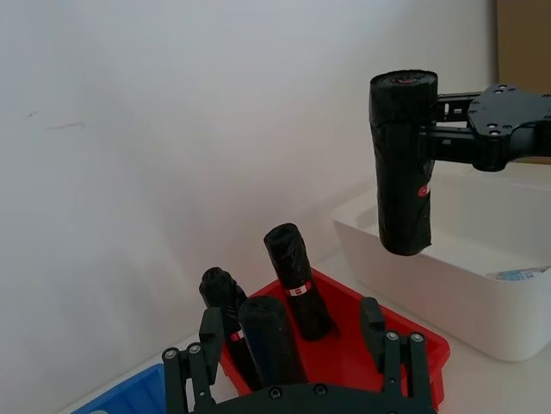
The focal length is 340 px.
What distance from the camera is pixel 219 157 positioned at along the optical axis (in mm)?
507

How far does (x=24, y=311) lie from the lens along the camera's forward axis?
41.2 cm

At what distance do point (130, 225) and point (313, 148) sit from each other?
1.033ft

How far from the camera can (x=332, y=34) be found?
0.56 meters

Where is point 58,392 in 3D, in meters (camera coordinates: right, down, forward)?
(-0.287, 0.249, 0.441)

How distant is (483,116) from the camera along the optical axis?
0.23 m

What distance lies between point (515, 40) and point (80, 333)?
37.20 inches

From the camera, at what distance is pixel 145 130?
0.45m

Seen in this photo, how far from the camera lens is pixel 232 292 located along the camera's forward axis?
35.6 cm

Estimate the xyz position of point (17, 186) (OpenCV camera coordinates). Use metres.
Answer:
(-0.304, -0.018, 0.394)

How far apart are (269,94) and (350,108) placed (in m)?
0.16

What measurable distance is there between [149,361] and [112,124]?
340 millimetres

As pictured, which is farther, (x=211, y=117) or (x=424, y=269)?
(x=211, y=117)

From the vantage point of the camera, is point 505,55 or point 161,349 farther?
point 505,55

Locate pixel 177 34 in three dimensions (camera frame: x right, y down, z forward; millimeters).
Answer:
(-133, -225, 452)

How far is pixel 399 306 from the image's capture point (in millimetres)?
460

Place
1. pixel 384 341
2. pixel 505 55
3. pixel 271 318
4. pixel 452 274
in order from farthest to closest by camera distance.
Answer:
pixel 505 55
pixel 452 274
pixel 271 318
pixel 384 341

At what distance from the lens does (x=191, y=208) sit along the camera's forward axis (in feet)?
1.63

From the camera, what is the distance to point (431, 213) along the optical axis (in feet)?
1.91

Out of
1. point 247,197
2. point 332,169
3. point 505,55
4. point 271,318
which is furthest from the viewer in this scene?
point 505,55

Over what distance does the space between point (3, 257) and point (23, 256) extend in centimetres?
1.9

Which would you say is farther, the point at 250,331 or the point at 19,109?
the point at 19,109

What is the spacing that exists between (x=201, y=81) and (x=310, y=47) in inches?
7.65
